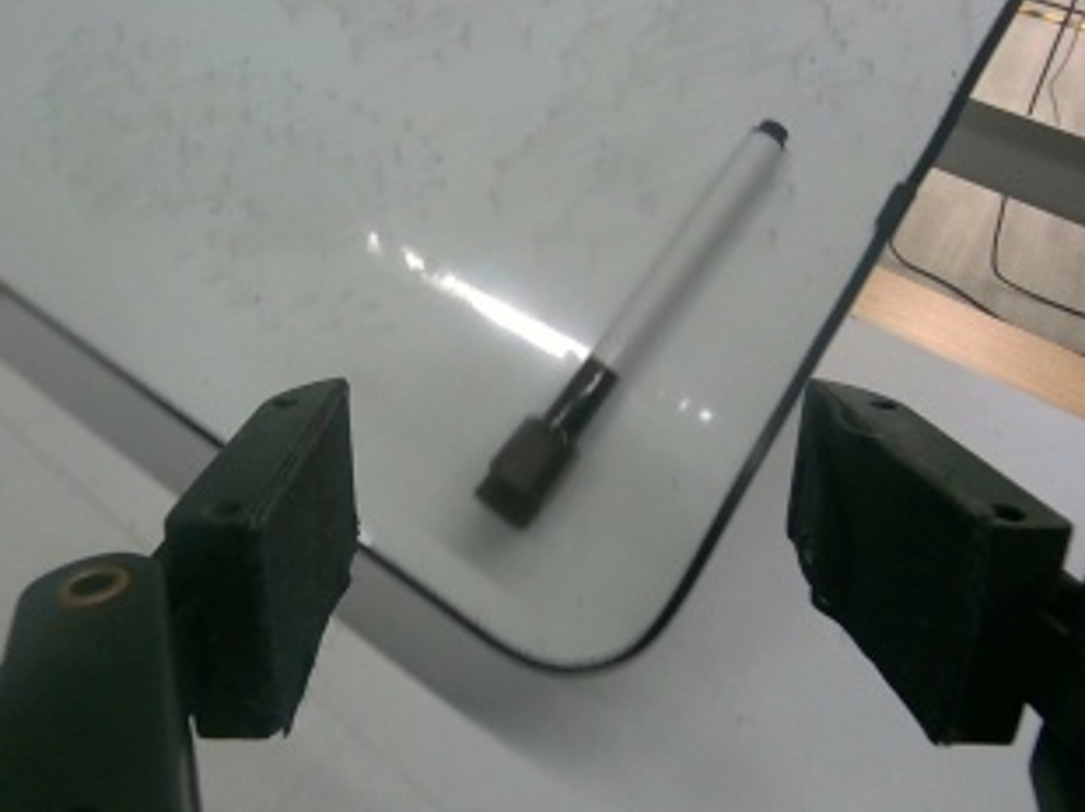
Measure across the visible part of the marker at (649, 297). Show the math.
True span ~ 12.3 cm
Endpoints: (498, 509), (775, 123)
Apparent span = sqrt((775 - 498)**2 + (509 - 123)**2) = 475 px
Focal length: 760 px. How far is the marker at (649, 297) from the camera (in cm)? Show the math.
Depth = focal length * true span / apparent span = 760 * 12.3 / 475 = 19.7 cm
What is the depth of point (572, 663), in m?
0.18
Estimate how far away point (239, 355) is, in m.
0.23
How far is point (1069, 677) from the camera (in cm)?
6.7
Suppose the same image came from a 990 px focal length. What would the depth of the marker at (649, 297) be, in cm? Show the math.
Depth = focal length * true span / apparent span = 990 * 12.3 / 475 = 25.6 cm
